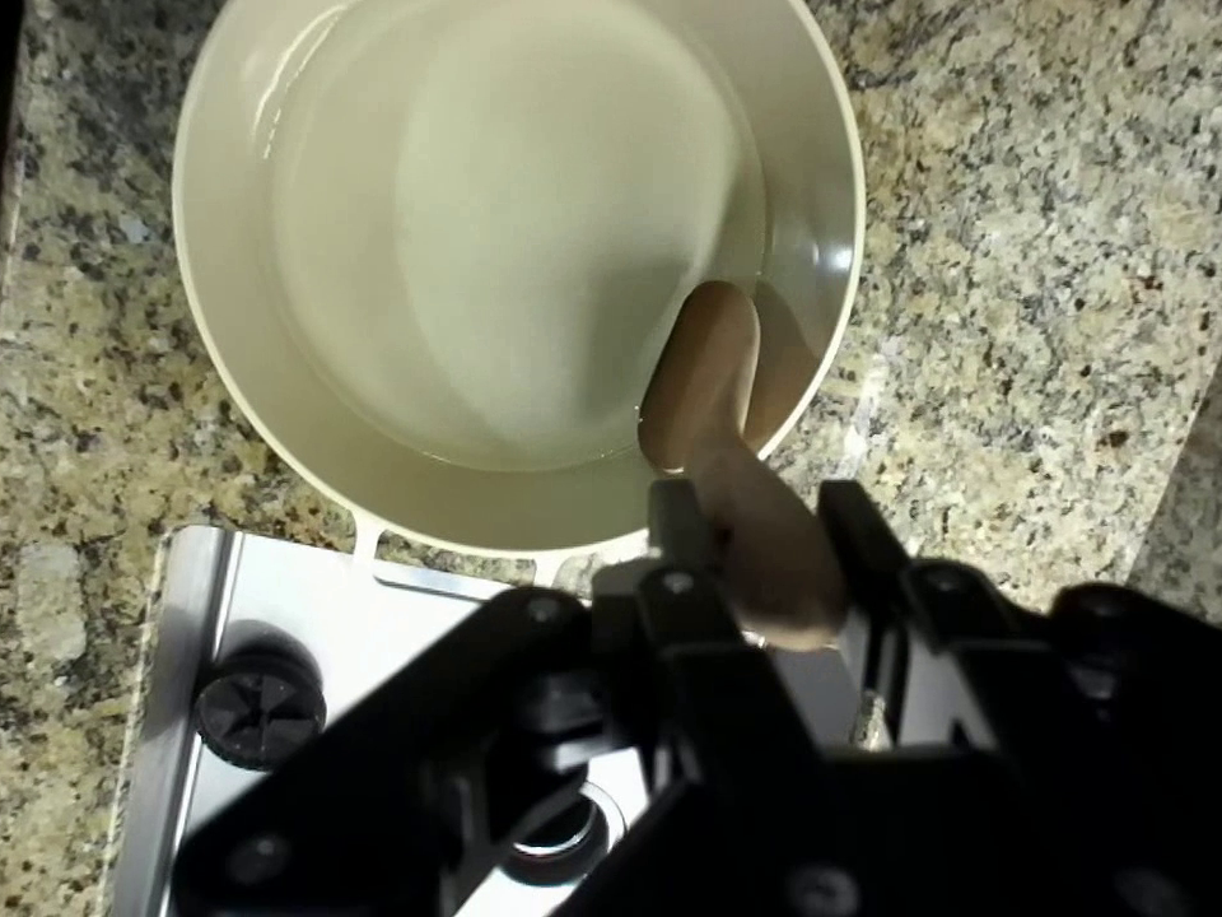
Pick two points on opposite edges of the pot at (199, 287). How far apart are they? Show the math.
Real size ≈ 24.3 cm
Edges: (183, 284), (857, 284)
Size in the image = 857 - 183 = 674 px
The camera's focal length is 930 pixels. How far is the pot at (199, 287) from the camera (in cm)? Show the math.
Depth = focal length × real size / size in the image = 930 × 24.3 / 674 = 33.5 cm
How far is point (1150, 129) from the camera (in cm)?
46.9
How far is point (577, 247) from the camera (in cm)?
43.3
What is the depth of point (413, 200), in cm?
41.6
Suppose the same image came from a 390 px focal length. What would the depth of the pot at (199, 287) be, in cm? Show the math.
Depth = focal length × real size / size in the image = 390 × 24.3 / 674 = 14.1 cm
